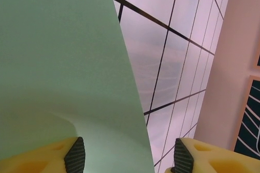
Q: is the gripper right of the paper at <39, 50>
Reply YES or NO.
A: YES
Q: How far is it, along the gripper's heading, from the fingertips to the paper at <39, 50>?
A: 0.025 metres
